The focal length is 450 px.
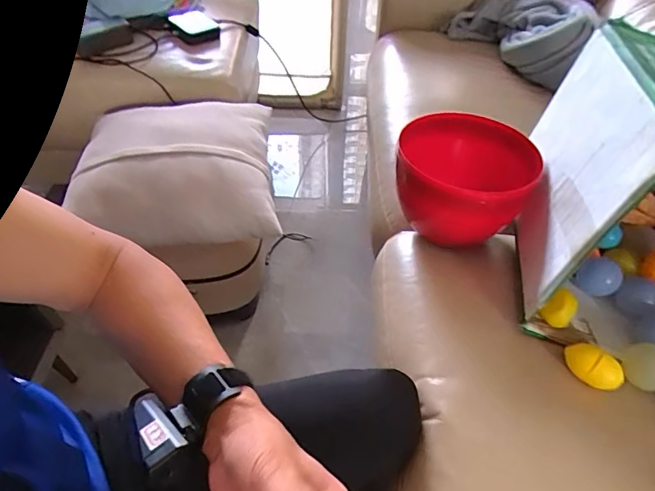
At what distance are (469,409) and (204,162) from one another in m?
0.609

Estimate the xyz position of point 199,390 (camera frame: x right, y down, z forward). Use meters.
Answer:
(-0.099, 0.113, 0.353)

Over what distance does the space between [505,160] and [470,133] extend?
0.070m

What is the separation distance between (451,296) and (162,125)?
720 mm

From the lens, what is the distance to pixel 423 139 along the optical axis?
2.532 ft

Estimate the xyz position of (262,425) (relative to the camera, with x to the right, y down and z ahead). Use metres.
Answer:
(-0.046, 0.129, 0.325)

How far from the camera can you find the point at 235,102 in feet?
3.318

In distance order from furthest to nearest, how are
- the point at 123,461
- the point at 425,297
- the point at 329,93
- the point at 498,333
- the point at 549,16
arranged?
the point at 329,93
the point at 549,16
the point at 425,297
the point at 498,333
the point at 123,461

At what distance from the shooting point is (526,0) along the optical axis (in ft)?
3.630

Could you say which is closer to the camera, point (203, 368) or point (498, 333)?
point (203, 368)

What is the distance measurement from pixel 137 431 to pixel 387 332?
1.295 ft

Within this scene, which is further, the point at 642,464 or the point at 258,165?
the point at 258,165

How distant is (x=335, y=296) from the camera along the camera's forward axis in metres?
1.212

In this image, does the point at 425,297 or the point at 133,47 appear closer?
the point at 425,297

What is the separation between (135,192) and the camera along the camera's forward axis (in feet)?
2.733

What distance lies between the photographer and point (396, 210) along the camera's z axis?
2.605 ft

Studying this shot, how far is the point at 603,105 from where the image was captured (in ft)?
1.881

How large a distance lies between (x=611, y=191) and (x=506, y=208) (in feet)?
0.477

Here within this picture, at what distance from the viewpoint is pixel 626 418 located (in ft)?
1.702

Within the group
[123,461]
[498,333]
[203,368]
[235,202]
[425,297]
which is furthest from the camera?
[235,202]

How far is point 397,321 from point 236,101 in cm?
63.4

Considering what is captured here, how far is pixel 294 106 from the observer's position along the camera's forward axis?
1.640m

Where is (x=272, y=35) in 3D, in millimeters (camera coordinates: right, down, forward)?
(-214, -820, 1769)
